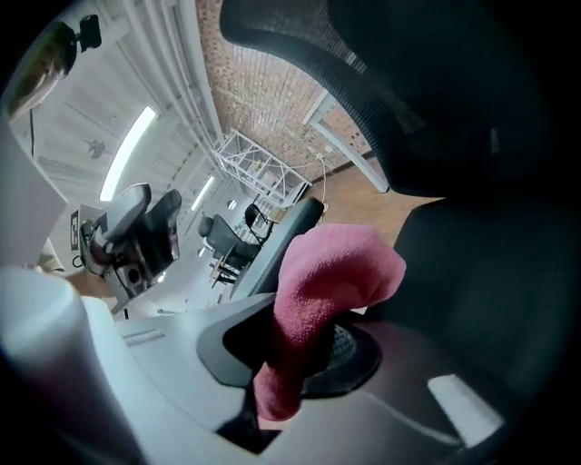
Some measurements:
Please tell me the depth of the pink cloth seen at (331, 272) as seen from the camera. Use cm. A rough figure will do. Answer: Looks like 7 cm.
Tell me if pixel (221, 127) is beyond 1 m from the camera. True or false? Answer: True
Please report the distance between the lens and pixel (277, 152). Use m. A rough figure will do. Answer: Pixel (277, 152) sits about 2.25 m away.
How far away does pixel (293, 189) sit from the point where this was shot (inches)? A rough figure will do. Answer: Around 124 in.
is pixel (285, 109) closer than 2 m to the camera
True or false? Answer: True
